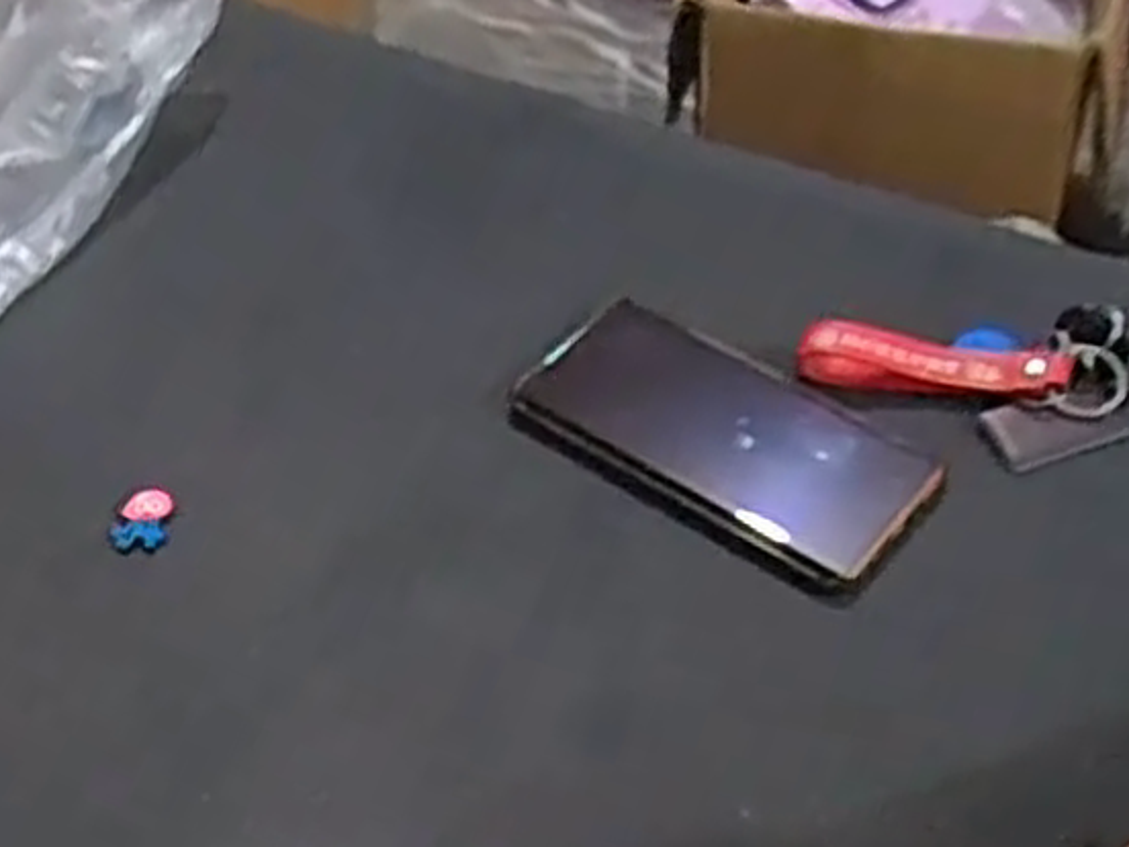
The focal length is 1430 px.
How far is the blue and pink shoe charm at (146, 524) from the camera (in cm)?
55.3
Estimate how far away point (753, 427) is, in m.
0.55
